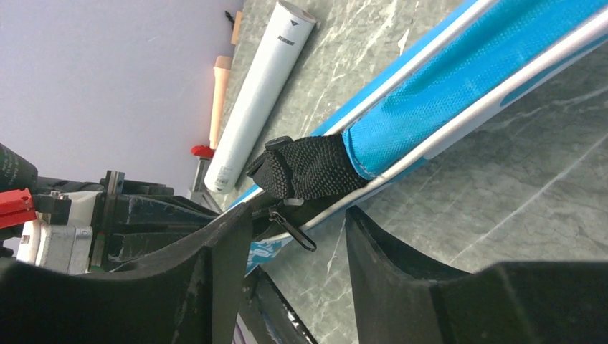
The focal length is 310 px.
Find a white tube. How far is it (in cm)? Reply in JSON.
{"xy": [292, 21], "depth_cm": 46.1}
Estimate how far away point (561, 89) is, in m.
0.238
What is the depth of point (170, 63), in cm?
72.3
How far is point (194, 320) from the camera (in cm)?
7.4
